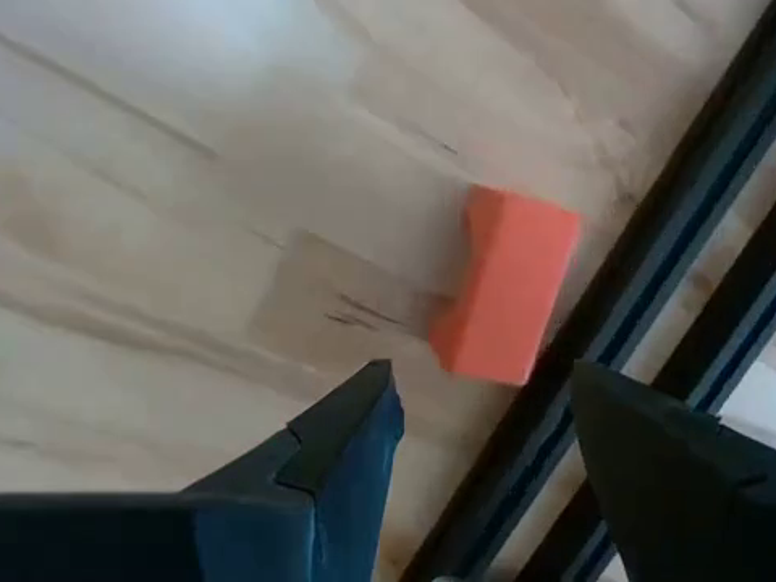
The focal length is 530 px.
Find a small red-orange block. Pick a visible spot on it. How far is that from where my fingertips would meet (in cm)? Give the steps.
Where the fingertips would meet: pixel (493, 381), depth ≈ 10.9 cm
Small red-orange block: pixel (503, 285), depth ≈ 17.0 cm
Forward = object depth − fingertip depth = 17.0 − 10.9 = 6.1 cm
Right of the fingertips ≈ 0.9 cm
Down from the fingertips ≈ -2.1 cm
Total distance = √(forward² + right² + down²) = √(6.1² + 0.9² + (-2.1)²) = 6.5 cm
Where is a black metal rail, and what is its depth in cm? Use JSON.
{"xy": [636, 288], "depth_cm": 19.7}
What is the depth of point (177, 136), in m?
0.160
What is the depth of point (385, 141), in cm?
17.5
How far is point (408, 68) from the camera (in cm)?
17.0
